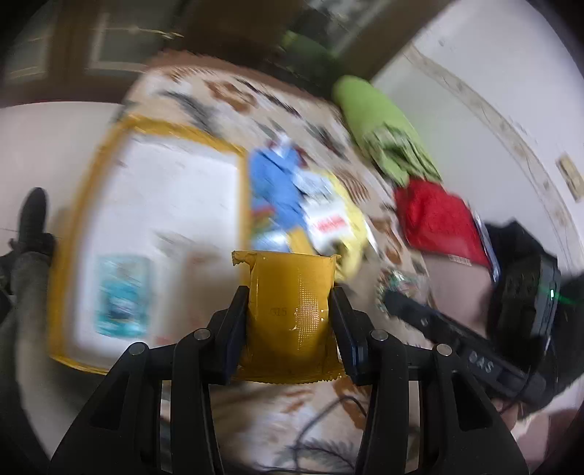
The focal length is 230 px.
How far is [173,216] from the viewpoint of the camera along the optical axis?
24.0cm

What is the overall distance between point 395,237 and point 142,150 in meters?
0.58

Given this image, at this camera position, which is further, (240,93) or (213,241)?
(240,93)

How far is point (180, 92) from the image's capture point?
13.71 inches

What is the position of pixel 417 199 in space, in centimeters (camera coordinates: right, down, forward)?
(35.5, -11.1, 54.5)

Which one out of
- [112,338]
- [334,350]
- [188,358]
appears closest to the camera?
[188,358]

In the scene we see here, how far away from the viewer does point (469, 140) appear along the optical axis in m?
0.64

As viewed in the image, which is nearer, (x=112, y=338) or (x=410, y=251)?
(x=112, y=338)

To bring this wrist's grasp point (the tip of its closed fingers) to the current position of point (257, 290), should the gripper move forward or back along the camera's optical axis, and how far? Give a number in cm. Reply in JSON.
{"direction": "back", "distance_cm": 2.8}

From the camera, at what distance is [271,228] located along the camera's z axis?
26.9 cm

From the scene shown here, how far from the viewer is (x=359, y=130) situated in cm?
57.9

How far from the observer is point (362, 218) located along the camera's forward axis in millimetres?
365

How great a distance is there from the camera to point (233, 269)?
0.25m

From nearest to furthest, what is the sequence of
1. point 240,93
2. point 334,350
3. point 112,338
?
point 334,350
point 112,338
point 240,93

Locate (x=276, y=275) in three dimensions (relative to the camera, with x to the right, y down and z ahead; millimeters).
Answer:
(-6, 17, 106)

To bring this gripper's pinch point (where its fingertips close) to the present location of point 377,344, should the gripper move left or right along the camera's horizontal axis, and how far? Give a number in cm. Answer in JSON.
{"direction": "right", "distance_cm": 3.3}

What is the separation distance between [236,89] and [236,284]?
46.1 cm

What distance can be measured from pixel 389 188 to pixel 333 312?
604 mm

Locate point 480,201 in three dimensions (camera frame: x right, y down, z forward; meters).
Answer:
(0.730, -0.143, 0.620)

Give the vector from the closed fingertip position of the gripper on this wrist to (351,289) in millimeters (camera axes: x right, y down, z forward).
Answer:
(100, 46, 215)

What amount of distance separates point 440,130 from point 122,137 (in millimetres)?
1113

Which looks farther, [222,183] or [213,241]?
[222,183]

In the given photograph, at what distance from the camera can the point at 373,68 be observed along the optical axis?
903 mm

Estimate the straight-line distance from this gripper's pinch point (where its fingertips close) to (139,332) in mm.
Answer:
140

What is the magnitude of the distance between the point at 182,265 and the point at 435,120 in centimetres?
112.7

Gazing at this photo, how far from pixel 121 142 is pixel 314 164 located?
0.37 metres

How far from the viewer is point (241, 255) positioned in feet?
0.39
